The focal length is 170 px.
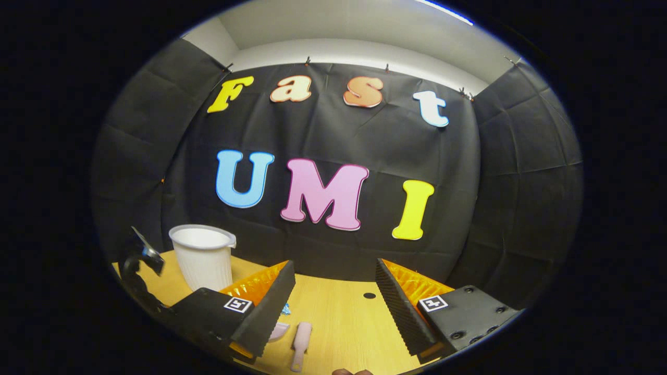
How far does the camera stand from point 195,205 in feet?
2.370

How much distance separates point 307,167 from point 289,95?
46.8 centimetres

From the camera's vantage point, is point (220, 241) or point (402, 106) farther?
point (402, 106)

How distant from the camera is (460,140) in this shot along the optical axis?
2.249ft

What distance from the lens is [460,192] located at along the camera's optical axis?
68.6cm

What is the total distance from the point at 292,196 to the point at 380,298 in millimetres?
637

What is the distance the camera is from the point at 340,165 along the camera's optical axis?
0.713 meters

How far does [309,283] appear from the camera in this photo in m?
0.645

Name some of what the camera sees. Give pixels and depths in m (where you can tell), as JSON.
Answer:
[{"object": "bin", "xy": [202, 256], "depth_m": 0.312}, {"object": "broom", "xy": [300, 338]}, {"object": "dustpan", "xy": [279, 329]}]

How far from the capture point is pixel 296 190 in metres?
0.722

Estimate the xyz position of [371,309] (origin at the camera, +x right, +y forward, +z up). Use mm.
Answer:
(137, 458, -493)

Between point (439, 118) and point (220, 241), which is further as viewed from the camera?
point (439, 118)

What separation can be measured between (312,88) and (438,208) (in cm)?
93.8

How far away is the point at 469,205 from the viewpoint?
0.683 meters

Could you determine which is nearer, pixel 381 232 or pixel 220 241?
pixel 220 241

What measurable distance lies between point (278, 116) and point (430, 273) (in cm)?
122.3

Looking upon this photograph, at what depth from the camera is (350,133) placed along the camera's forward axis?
0.710 metres

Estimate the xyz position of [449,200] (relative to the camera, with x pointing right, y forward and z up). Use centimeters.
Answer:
(57.1, 69.0, -5.2)
